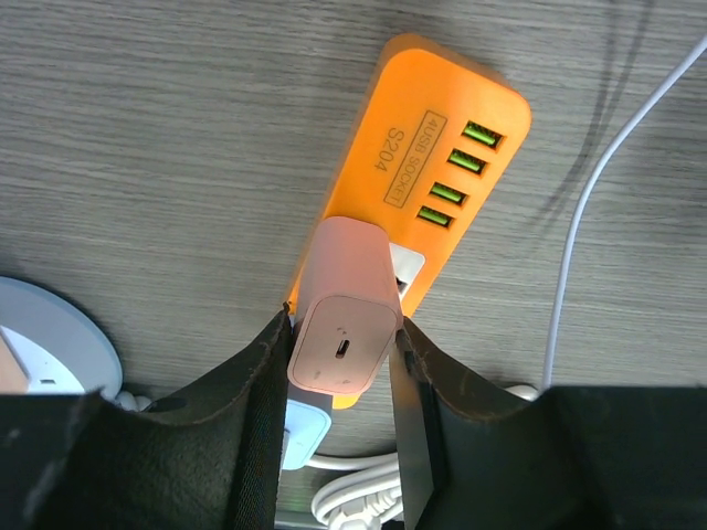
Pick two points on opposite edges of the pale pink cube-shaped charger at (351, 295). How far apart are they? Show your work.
Real size ≈ 5.8 cm
Edges: (338, 396), (361, 221)
Size in pixels = √((361 - 338)² + (396 - 221)²) = 177 px
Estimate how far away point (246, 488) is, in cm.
7.5
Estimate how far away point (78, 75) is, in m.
0.16
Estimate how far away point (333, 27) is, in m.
0.14
